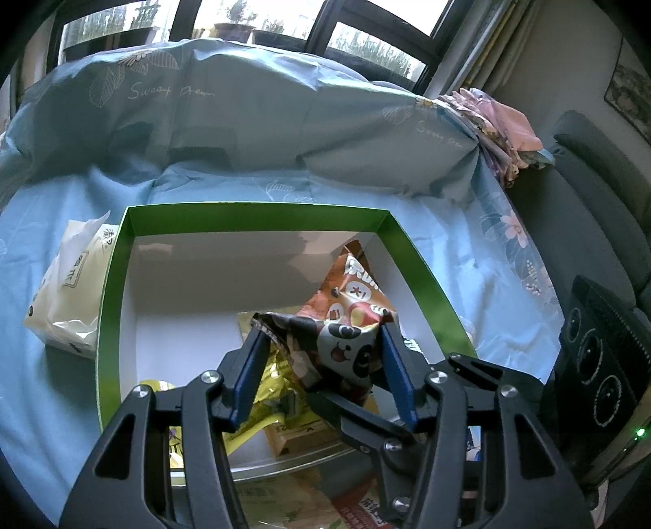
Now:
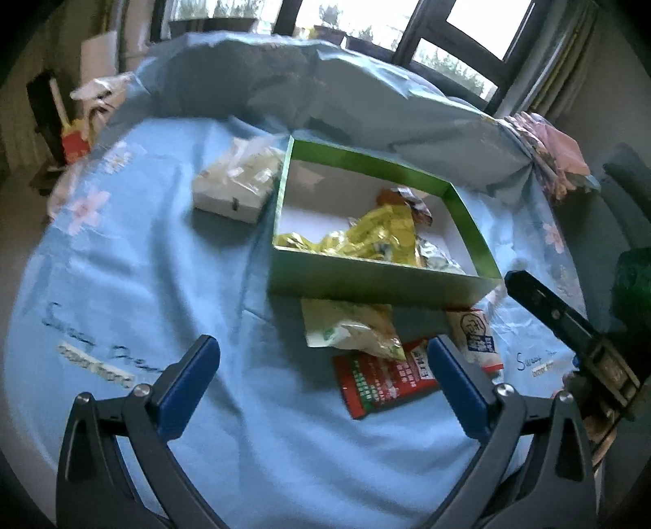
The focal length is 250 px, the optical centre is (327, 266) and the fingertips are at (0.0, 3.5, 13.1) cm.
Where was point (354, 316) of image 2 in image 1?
[267, 499]
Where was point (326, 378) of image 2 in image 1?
out of view
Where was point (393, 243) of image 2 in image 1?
[295, 389]
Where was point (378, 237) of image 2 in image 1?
[271, 386]
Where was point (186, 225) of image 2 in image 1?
[41, 380]
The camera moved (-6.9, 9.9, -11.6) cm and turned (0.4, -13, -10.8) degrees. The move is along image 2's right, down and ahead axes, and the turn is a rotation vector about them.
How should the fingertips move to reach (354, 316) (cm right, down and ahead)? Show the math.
In image 1: (267, 499)
Lens distortion: too large to triangulate
Depth by eye ~ 22.5 cm
Right of the camera = (x - centre x) * depth / focal length = (354 - 327) * 22.5 / 250 = 2.4 cm
Down from the camera = (y - centre y) * depth / focal length = (316 - 266) * 22.5 / 250 = 4.5 cm
Offset = (right, down, depth) - fingertips = (2.4, 4.5, 22.5) - (0.0, 3.5, 13.1) = (2.4, 1.0, 9.4) cm
Between the fingers? no
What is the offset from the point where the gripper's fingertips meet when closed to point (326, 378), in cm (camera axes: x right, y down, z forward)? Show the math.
In image 1: out of view, so can't triangulate
Depth by eye ~ 20.4 cm
Right of the camera ~ 0.0 cm
Down from the camera ~ 9.8 cm
Offset = (right, down, depth) - fingertips = (0.0, 9.8, 20.4) - (0.0, 3.5, 13.1) = (0.0, 6.3, 7.3) cm
Between the fingers? no
